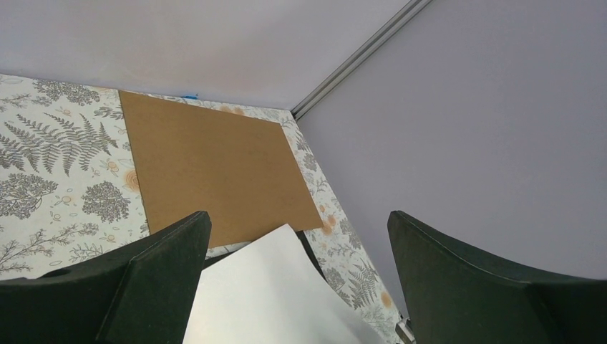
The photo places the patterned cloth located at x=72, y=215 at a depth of 386 mm.
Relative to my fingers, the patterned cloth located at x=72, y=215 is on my left.
